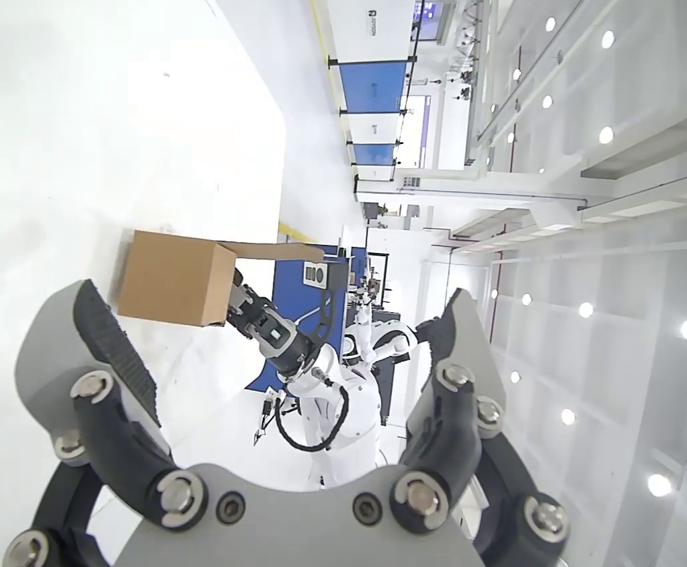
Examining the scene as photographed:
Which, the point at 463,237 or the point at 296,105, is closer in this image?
the point at 296,105

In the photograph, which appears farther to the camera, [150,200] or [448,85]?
[448,85]

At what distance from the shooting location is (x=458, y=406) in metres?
0.083

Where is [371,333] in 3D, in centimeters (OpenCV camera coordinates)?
(22.3, 40.4, 266.2)

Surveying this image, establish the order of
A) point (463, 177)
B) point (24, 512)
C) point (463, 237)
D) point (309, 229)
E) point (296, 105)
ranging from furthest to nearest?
point (463, 237)
point (463, 177)
point (309, 229)
point (296, 105)
point (24, 512)

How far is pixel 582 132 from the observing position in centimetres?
531.6

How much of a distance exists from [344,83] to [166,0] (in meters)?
4.818

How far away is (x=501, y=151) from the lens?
23.312ft

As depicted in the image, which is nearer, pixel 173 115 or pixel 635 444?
pixel 173 115

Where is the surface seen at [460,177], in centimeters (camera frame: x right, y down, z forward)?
(211.3, -193.6, 613.8)

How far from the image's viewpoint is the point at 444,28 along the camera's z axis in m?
6.021

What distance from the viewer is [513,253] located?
24.871 feet

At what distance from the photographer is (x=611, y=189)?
5690 millimetres

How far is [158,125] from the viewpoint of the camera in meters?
0.308

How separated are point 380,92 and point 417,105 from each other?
232.6 centimetres

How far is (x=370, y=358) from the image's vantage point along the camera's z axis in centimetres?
244.9

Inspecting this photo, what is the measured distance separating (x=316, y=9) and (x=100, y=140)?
4188mm

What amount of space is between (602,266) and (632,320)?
1070 millimetres

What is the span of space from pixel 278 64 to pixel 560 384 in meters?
6.909

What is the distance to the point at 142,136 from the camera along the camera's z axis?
287 mm

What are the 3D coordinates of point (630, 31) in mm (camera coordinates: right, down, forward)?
(3706, -3233, 4149)

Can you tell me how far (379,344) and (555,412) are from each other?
17.979 ft

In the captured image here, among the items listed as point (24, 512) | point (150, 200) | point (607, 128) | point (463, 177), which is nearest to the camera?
point (24, 512)
